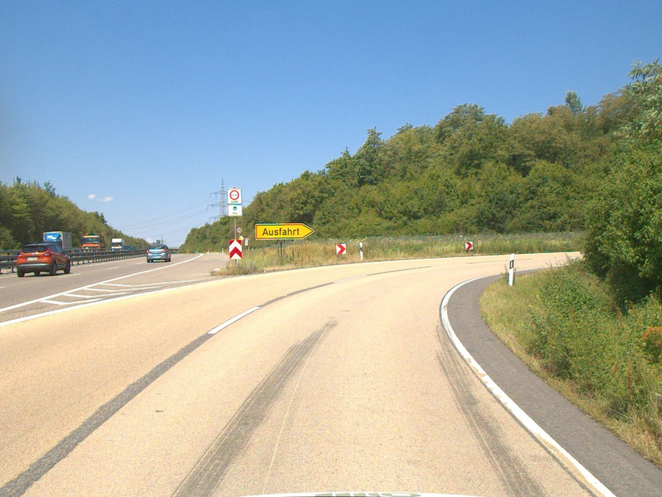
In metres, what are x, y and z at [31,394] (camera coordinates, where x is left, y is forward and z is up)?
(2.81, 6.28, -1.31)

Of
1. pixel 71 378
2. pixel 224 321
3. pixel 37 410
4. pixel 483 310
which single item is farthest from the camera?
pixel 483 310

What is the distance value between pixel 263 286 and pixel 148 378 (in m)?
12.1

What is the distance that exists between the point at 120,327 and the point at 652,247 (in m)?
9.92

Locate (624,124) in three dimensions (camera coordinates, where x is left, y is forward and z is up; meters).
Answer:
(-9.82, 22.35, 3.97)

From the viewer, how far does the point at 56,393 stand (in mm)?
6413

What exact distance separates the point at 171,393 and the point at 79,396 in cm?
85

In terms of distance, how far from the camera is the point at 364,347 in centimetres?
931

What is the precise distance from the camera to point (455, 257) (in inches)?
1506

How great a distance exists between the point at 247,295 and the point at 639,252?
889 centimetres

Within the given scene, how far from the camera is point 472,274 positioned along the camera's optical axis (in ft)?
83.7

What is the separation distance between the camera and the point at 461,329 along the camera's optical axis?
448 inches

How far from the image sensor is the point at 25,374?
7.29m

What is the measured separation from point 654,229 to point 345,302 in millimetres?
6557

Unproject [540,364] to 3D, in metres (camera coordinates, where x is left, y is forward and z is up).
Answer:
(-2.59, 8.27, -1.36)

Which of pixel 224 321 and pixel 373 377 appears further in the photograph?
pixel 224 321

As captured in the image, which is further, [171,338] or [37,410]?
[171,338]

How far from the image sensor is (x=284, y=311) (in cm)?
1326

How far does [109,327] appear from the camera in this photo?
11.0m

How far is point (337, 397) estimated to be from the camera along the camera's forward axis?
257 inches

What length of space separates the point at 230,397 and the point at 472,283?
16.3 metres

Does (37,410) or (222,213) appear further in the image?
(222,213)

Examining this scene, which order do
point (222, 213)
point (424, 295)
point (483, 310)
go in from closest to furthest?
point (483, 310) → point (424, 295) → point (222, 213)
